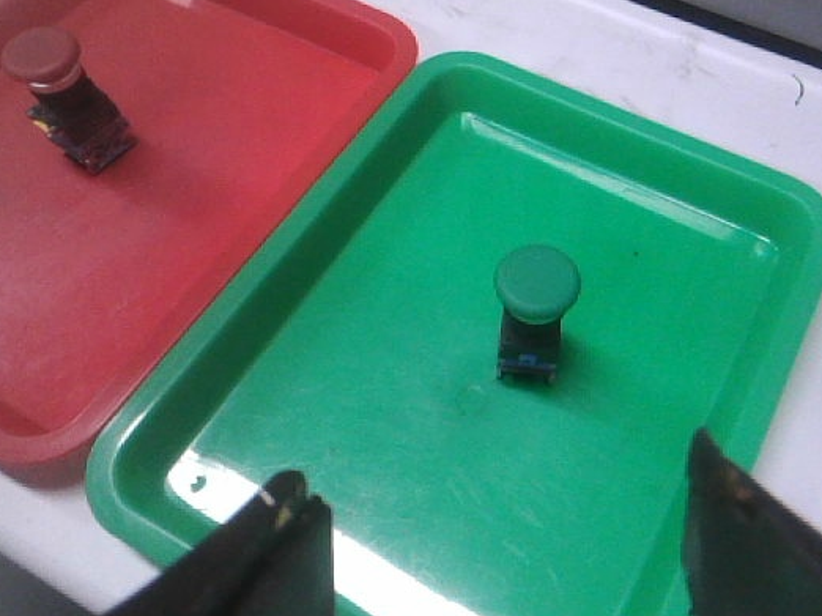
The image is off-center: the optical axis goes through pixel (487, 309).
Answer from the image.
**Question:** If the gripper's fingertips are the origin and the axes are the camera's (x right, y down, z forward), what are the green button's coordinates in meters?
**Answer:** 0.018, -0.046, 0.220

